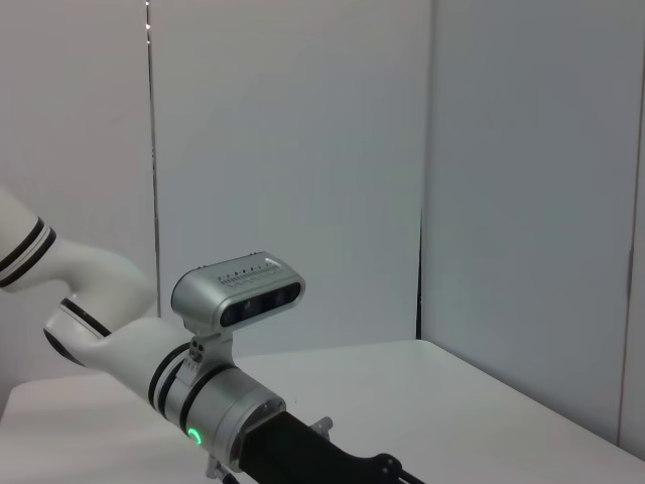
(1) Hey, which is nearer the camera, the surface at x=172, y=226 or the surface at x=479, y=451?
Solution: The surface at x=479, y=451.
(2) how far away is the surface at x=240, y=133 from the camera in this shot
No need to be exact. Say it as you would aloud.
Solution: Thirty-two inches.
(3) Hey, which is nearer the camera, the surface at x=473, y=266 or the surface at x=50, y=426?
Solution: The surface at x=50, y=426.
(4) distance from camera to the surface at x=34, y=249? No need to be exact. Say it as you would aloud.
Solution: Nineteen inches.
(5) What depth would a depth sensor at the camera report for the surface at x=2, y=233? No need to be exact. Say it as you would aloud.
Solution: Nineteen inches.
